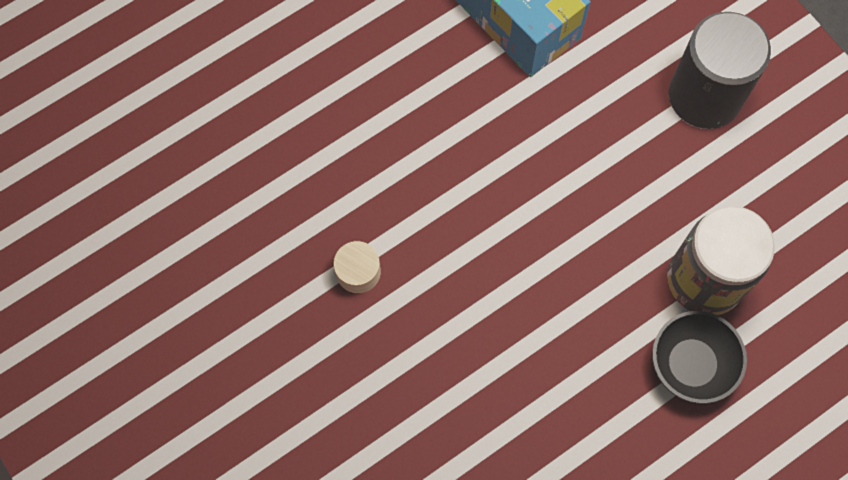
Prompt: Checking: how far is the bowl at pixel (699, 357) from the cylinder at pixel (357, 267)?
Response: Around 32.8 cm

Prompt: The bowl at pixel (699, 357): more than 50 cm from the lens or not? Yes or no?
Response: Yes

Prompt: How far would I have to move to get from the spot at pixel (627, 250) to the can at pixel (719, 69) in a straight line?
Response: Around 19.0 cm

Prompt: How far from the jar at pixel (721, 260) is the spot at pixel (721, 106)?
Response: Around 18.0 cm

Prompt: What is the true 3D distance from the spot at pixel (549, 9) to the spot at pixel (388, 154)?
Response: Around 20.9 cm

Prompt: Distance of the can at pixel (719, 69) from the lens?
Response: Around 105.6 cm

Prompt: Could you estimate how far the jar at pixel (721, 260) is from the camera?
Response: Around 99.6 cm

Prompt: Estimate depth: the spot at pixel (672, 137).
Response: Around 115.5 cm

